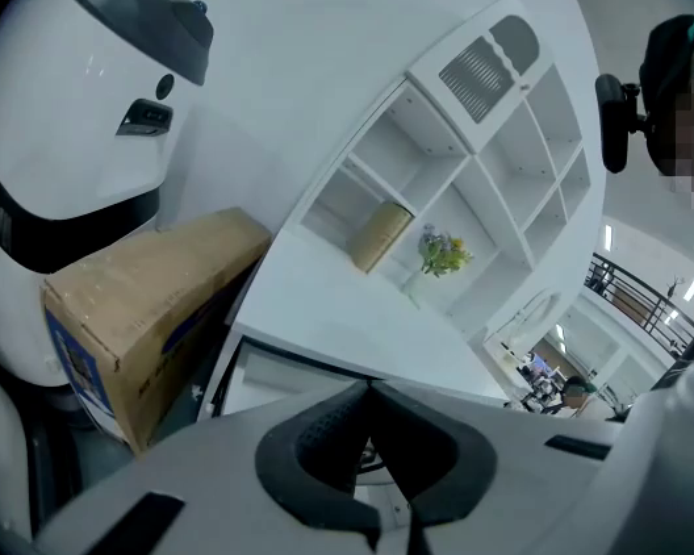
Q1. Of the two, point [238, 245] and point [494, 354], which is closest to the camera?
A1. point [238, 245]

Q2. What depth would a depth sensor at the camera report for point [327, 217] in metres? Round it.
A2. 0.79 meters

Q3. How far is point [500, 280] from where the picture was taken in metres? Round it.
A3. 0.94 meters

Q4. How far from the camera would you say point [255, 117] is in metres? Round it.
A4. 0.57 meters

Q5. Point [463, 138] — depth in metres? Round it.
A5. 0.46 meters

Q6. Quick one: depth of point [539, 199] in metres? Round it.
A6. 0.61 meters

